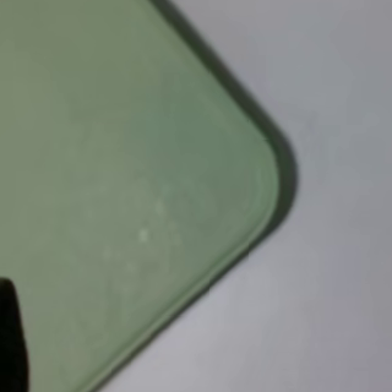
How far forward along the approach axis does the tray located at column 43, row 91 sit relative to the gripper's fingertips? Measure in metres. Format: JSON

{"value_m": 0.245}

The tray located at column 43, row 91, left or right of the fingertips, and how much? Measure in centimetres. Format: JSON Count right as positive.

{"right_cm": -12.5}

